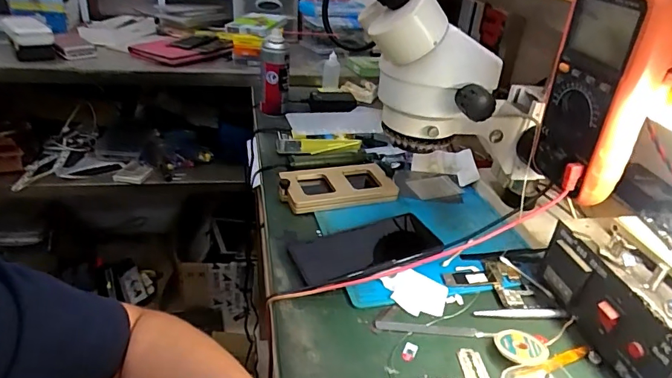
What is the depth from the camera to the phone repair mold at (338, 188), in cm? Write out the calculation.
Edge pixels: (278, 194), (395, 183)
True span across the view ≈ 16.6 cm
Span in the image = √((395 − 278)² + (194 − 183)²) = 118 px
Focal length ≈ 450 px
Depth = focal length × true span ÷ span in the image = 450 × 16.6 ÷ 118 = 63.3 cm
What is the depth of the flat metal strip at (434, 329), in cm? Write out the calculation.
Edge pixels: (374, 324), (494, 334)
True span across the view ≈ 11.8 cm
Span in the image = √((494 − 374)² + (334 − 324)²) = 120 px
Depth = focal length × true span ÷ span in the image = 450 × 11.8 ÷ 120 = 44.2 cm
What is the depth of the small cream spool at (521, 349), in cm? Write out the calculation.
Edge pixels: (493, 335), (547, 359)
True span across the view ≈ 5.5 cm
Span in the image = √((547 − 493)² + (359 − 335)²) = 59 px
Depth = focal length × true span ÷ span in the image = 450 × 5.5 ÷ 59 = 41.9 cm
